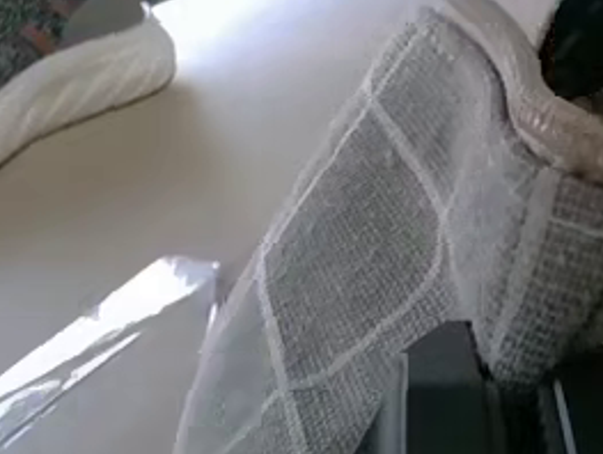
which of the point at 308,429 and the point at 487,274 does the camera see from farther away The point at 308,429
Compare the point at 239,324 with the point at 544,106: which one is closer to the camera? The point at 544,106
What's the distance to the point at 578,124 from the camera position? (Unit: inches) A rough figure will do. 3in
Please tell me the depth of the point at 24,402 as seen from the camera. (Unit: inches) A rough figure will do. 10in
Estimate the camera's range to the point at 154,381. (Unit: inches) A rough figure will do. 10in
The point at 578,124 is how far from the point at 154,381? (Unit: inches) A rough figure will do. 8in
